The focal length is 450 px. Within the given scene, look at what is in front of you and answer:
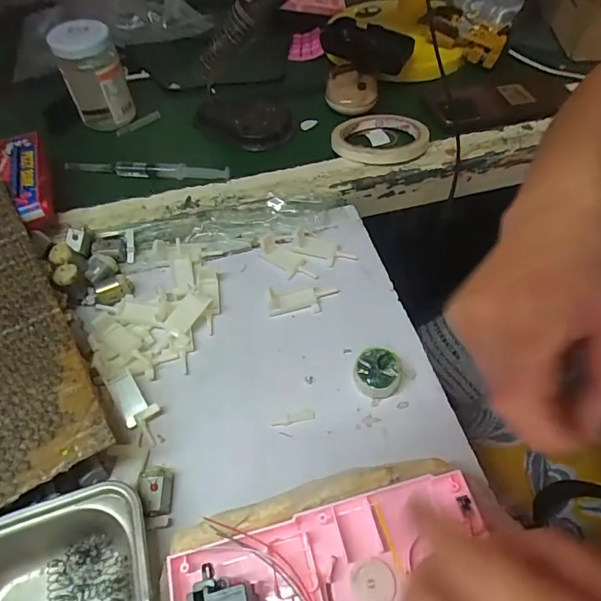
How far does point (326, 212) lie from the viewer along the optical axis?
425 mm

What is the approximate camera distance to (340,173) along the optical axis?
0.439m

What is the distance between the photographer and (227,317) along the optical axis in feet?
1.197

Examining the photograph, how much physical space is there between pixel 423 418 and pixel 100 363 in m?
0.233

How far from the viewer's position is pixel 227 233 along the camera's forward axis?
412mm

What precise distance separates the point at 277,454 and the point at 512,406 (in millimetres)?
170

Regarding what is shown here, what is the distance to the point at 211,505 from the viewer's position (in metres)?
0.285

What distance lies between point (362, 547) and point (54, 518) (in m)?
0.172

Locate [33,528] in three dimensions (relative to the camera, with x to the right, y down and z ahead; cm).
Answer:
(-14.9, 12.7, 24.9)

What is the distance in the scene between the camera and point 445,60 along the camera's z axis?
22.10 inches

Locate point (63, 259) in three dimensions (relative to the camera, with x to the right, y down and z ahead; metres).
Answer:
(-0.189, -0.033, 0.357)

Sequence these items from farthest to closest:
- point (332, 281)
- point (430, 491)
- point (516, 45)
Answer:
point (516, 45) → point (332, 281) → point (430, 491)

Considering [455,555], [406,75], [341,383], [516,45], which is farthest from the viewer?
[516,45]

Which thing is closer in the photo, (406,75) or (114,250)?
(114,250)

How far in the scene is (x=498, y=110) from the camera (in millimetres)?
511

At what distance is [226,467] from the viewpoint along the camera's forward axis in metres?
0.296

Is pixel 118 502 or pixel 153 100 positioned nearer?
pixel 118 502

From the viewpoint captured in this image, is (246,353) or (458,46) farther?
(458,46)

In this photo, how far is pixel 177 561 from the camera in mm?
231

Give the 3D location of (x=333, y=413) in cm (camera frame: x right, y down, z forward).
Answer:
(2.3, 7.9, 31.4)

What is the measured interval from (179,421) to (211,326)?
3.13 inches

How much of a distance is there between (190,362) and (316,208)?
0.183 meters

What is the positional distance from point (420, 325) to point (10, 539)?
2.762ft
